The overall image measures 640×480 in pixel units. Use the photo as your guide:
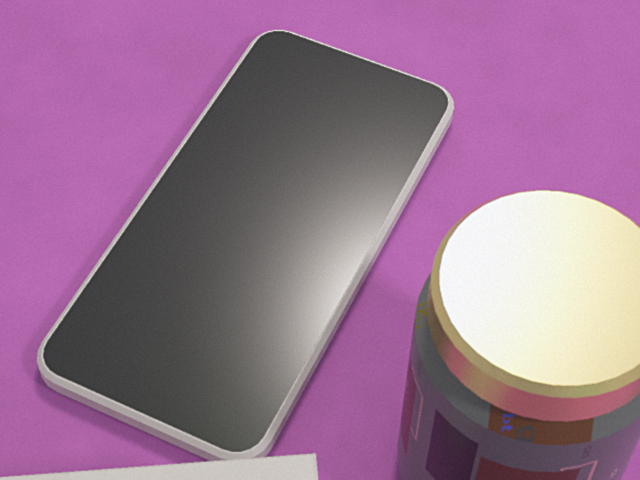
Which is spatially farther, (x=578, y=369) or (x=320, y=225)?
(x=320, y=225)

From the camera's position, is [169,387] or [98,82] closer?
[169,387]

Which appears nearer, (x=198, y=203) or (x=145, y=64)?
(x=198, y=203)

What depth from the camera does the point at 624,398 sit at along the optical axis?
0.301 meters

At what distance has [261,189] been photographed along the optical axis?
430 millimetres

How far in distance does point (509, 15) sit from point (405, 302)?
0.432 feet

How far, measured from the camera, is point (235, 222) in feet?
1.387

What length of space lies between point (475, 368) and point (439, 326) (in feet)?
0.045

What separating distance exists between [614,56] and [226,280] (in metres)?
0.169

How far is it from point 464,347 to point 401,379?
104mm

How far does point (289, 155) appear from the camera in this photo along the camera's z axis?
43.9 centimetres

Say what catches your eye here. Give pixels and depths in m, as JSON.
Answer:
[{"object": "phone", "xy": [248, 248], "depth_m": 0.417}]

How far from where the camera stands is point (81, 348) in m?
0.395

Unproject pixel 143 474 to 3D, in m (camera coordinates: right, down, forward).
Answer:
(-0.041, 0.055, 0.312)

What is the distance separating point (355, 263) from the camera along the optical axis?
1.359 feet

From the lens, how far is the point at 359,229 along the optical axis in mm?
422

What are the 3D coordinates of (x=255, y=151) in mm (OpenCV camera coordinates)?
(-21, -29, 439)

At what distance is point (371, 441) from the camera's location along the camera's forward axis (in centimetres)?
38.8
